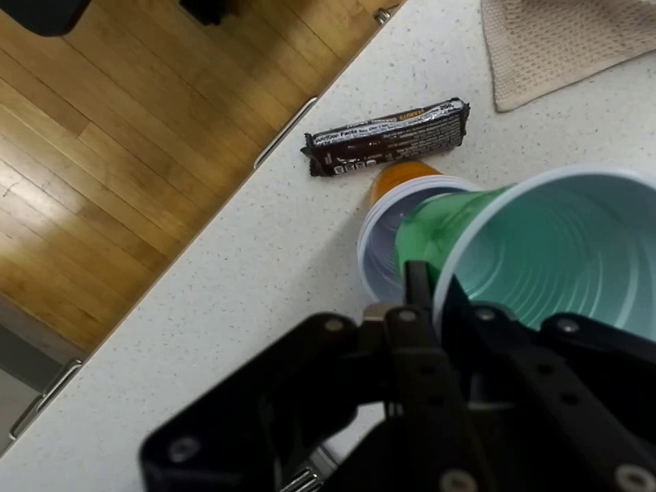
Query: Which sits closer to the camera, the brown wrapped bar at (387, 139) or the spot at pixel (164, 126), in this frame?
A. the brown wrapped bar at (387, 139)
B. the spot at pixel (164, 126)
Result: A
Query: Tell which is farther away: the spot at pixel (329, 67) or the spot at pixel (595, 51).
A. the spot at pixel (329, 67)
B. the spot at pixel (595, 51)
Result: A
Query: Along the viewing direction, how far away is the spot at pixel (43, 152)?
A. 1.21 meters
B. 1.82 meters
C. 0.54 meters
D. 0.81 meters
Result: A
Query: Tell me the distance between the spot at pixel (336, 267) and the brown wrapped bar at (387, 139).
A. 0.08 meters
B. 0.12 meters
Result: B
Query: what's the gap in depth from the spot at pixel (301, 456) to the spot at pixel (336, 267)
A. 0.21 meters
B. 0.33 meters
Result: B
Query: I want to know how far the spot at pixel (120, 236) is from the camera.
A. 1.29 meters
B. 0.61 meters
C. 2.74 meters
D. 5.83 meters
Result: A
Query: I want to know how far the spot at pixel (120, 236) is from the spot at pixel (43, 152).
A. 0.51 meters
B. 0.26 meters
Result: B
